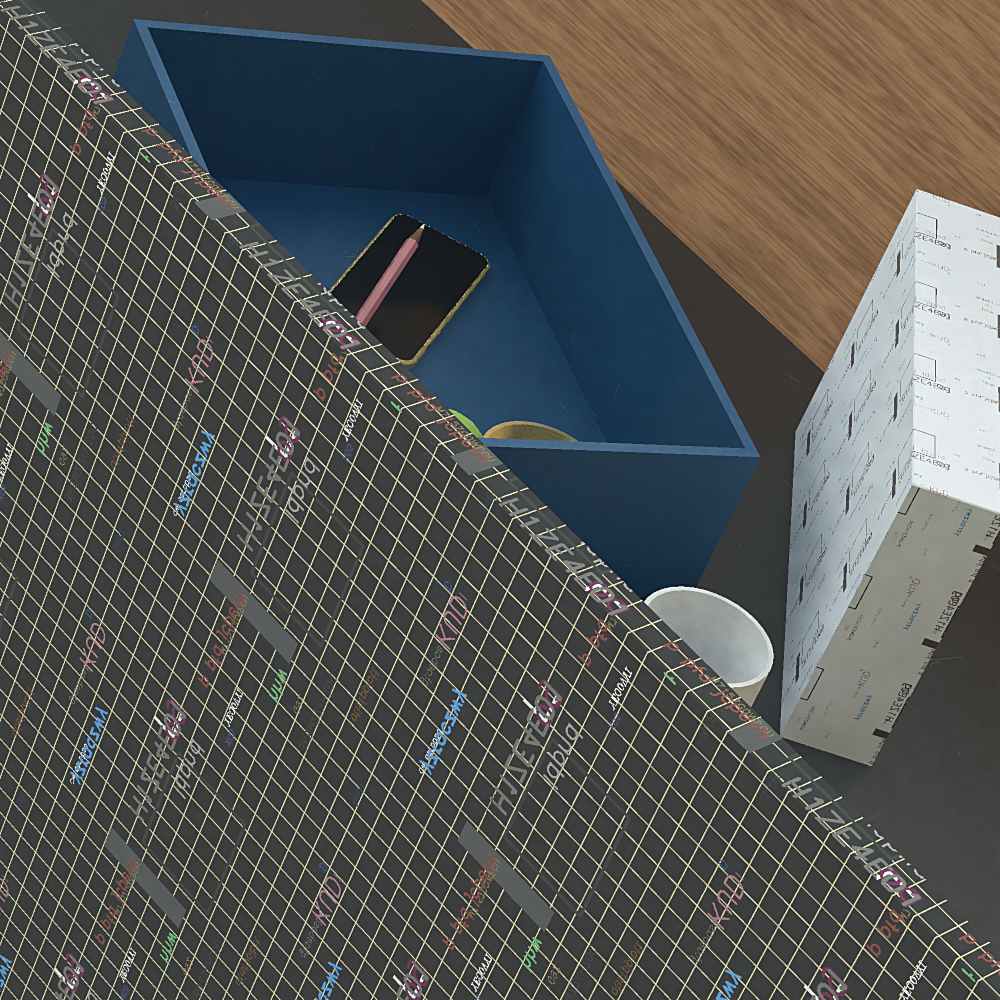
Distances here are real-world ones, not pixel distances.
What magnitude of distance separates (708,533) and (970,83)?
2.003ft

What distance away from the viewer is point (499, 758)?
172.2 centimetres

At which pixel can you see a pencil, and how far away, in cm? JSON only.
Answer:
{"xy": [389, 277], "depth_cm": 269.7}

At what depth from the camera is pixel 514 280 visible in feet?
9.216

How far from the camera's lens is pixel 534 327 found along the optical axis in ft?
9.107

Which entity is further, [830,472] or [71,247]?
[830,472]

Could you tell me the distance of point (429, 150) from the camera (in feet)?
9.272

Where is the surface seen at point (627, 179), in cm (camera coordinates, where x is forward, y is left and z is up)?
(331.6, -10.1, 25.4)

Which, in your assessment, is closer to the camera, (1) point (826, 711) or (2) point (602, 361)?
(1) point (826, 711)

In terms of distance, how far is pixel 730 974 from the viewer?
1657mm

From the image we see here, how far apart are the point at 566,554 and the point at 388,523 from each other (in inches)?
3.72

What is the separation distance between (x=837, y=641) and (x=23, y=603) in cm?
71.0

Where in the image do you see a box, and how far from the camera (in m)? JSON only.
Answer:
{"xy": [894, 481], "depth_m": 2.466}

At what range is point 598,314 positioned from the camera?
272.2cm

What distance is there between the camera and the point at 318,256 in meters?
2.754

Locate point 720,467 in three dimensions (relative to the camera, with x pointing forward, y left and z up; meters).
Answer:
(2.541, -0.134, 0.020)

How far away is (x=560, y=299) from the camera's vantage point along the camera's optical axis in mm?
2770

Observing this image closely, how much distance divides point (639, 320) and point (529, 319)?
12.9cm

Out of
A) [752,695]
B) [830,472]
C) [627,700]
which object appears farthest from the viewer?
[830,472]
